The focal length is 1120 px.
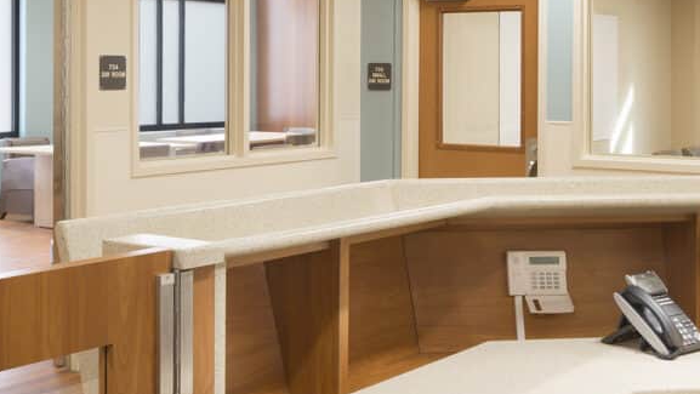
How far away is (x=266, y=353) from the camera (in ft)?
7.93

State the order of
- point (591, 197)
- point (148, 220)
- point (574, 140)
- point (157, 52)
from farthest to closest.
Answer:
point (157, 52)
point (574, 140)
point (591, 197)
point (148, 220)

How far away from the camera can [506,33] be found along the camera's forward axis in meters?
6.53

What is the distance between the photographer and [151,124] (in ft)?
36.6

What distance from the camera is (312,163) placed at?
665 cm

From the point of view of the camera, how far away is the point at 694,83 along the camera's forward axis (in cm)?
826

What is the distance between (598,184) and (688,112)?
225 inches

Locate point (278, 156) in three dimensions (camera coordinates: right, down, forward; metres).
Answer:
(-0.41, -0.23, 6.39)

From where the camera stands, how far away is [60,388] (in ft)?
5.84

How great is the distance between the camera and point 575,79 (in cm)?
616

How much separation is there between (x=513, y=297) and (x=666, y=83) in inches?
221

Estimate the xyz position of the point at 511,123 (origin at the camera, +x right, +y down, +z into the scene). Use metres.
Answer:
(0.95, -0.44, 6.60)

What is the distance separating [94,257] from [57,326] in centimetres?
24

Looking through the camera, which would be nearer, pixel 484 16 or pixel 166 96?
pixel 484 16

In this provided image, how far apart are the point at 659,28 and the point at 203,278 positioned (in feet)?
21.6

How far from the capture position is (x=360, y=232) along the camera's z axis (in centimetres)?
234

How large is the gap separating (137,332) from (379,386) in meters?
0.76

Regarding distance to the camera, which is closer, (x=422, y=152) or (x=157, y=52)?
(x=422, y=152)

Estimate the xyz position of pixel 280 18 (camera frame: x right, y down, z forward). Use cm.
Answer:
(-49, -127, 786)

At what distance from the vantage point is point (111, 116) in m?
5.28

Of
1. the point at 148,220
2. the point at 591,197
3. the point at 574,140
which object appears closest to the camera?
the point at 148,220

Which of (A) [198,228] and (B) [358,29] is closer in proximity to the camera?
(A) [198,228]

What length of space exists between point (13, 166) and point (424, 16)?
4.89 metres
